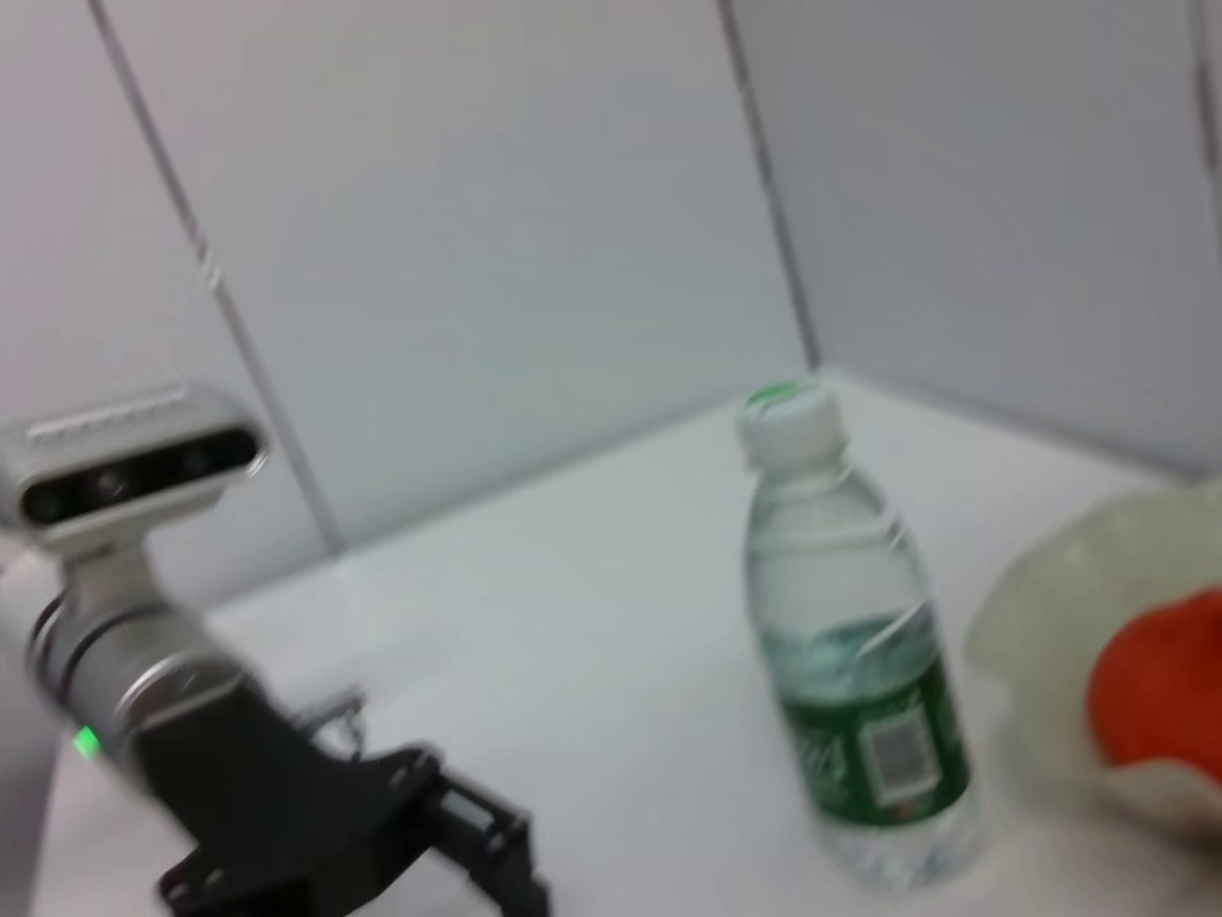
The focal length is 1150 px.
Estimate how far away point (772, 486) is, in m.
0.361
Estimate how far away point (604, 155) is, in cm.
82.8
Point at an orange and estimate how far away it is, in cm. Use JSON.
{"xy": [1158, 700], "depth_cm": 36.9}
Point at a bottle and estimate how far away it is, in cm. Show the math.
Location: (852, 688)
Edge pixels: (765, 661), (932, 609)
Apparent size = sqrt((932 - 765)^2 + (661 - 609)^2) = 175 px
Actual size ≈ 5.7 cm
Distance = focal length * actual size / apparent size = 1150 * 5.7 / 175 = 37.5 cm
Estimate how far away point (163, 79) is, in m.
0.734
